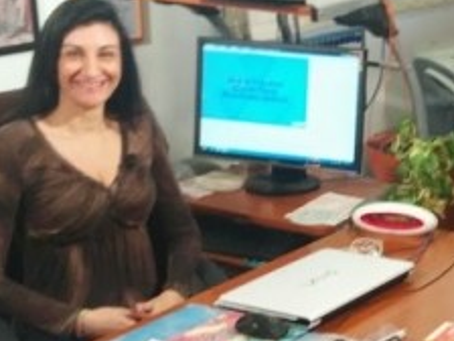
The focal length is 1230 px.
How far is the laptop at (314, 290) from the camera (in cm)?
218.6
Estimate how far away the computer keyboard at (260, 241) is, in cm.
290.4
